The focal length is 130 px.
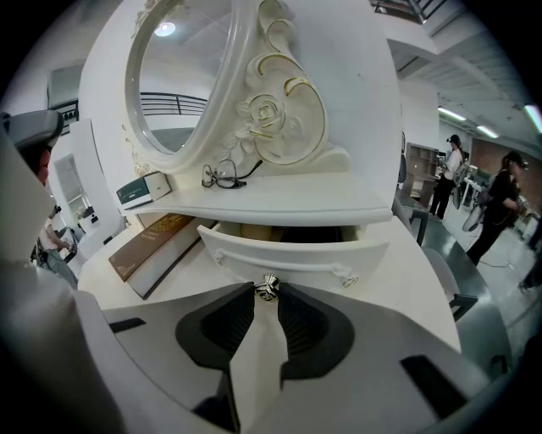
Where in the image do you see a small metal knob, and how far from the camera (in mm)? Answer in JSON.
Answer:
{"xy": [268, 287], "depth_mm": 102}

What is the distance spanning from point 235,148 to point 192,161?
121 mm

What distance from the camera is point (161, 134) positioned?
0.298 meters

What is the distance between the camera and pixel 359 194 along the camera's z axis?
0.112m

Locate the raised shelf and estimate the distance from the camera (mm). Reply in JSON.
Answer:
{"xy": [279, 206], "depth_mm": 114}

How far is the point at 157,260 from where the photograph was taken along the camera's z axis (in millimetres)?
164

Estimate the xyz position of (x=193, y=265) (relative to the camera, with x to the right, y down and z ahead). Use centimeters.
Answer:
(-13.3, 8.1, 20.0)

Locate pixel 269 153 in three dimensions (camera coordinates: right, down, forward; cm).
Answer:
(0.1, -12.1, 21.5)

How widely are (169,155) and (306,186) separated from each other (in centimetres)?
38.8

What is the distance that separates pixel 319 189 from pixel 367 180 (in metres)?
0.166

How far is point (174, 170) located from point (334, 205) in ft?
1.297

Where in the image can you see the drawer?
[292, 255]

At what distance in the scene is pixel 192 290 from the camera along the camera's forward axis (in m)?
0.158

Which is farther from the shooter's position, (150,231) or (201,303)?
(150,231)

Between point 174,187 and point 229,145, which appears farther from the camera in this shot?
point 174,187

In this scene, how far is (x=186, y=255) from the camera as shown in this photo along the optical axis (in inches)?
8.77

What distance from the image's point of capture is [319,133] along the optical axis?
17.5 cm

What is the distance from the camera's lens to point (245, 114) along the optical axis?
0.611 ft

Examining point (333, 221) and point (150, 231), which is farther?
point (150, 231)

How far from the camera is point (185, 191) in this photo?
0.284 metres
